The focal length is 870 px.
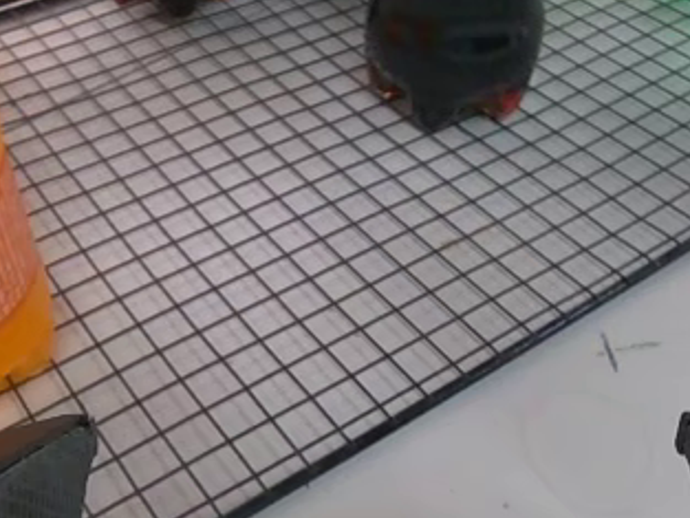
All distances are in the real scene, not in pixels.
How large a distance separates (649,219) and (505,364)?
79 mm

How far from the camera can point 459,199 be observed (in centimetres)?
28.8

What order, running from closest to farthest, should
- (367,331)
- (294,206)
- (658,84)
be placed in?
1. (367,331)
2. (294,206)
3. (658,84)

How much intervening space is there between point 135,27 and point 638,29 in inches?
7.98

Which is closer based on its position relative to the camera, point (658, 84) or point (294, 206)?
point (294, 206)

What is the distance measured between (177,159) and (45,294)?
0.093m

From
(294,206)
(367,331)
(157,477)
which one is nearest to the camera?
(157,477)

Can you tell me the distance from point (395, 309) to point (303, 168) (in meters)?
0.072

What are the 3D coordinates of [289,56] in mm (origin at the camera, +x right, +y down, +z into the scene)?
(-22, -78, 350)

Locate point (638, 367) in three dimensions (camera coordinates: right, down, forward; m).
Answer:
(0.079, 0.029, 0.237)

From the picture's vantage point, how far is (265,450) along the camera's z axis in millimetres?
216

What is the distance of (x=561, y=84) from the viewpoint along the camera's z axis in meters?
0.336

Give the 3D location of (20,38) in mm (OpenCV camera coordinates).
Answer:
(-132, -89, 360)

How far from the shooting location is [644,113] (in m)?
0.323

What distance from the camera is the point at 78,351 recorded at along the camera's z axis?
241mm

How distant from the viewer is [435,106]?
302mm

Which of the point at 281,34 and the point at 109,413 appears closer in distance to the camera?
the point at 109,413

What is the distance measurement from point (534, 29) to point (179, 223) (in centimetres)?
13.2

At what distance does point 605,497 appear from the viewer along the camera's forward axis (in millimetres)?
208

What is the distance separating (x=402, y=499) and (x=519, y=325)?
66mm

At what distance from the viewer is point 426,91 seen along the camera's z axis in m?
0.298

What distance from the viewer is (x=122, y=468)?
0.695 ft
